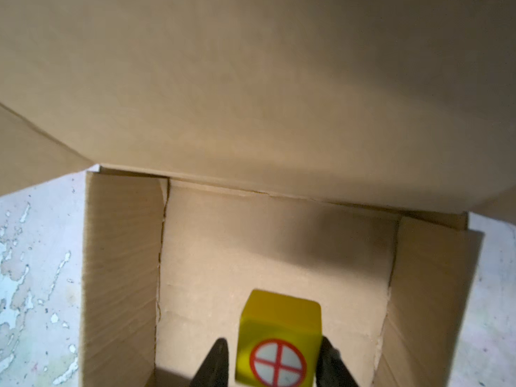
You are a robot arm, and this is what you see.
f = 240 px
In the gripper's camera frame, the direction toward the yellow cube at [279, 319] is up.
